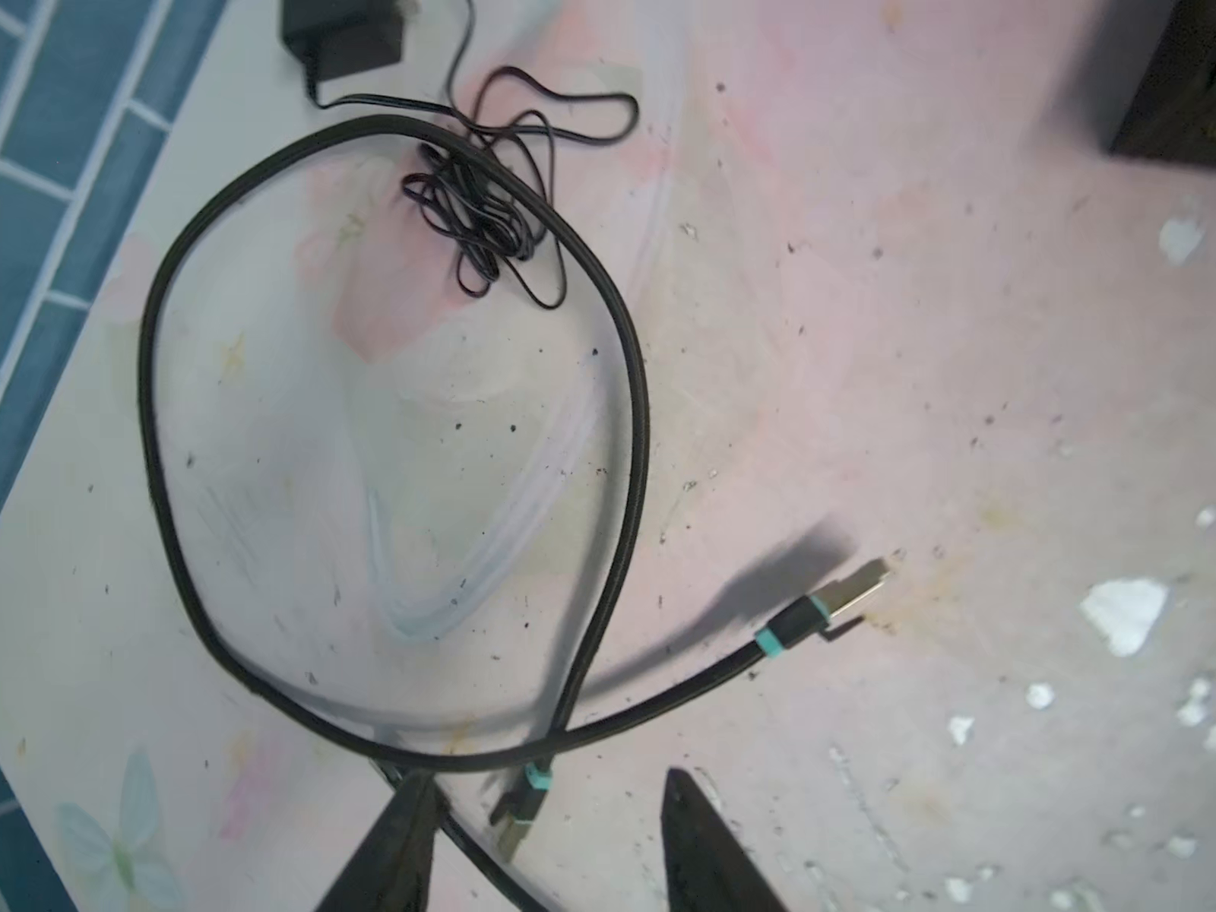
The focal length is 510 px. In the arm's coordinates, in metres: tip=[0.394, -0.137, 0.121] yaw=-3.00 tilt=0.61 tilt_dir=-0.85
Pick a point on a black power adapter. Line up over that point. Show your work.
Black power adapter: pixel (341, 36)
Going straight down, the gripper lands at: (638, 647)
Offset right in the picture ≈ -0.121 m
Offset up in the picture ≈ 0.243 m
Picture right, in the arm's axes = (cos(yaw), sin(yaw)) = (cos(-3.00), sin(-3.00)) = (-0.990, -0.141)
Picture up, in the arm's axes = (-sin(yaw), cos(yaw)) = (0.141, -0.990)
Move = offset right × picture right + offset up × picture up = -0.121 × (-0.990, -0.141) + 0.243 × (0.141, -0.990) = (0.154, -0.224) m
Goal = tip + move = (0.394, -0.137) + (0.154, -0.224) = (0.548, -0.361) m
Distance to move = √(0.154² + (-0.224)²) = 0.272 m
Lined up before moving (within 0.02 m)? 0.272 ≥ 0.02, so no
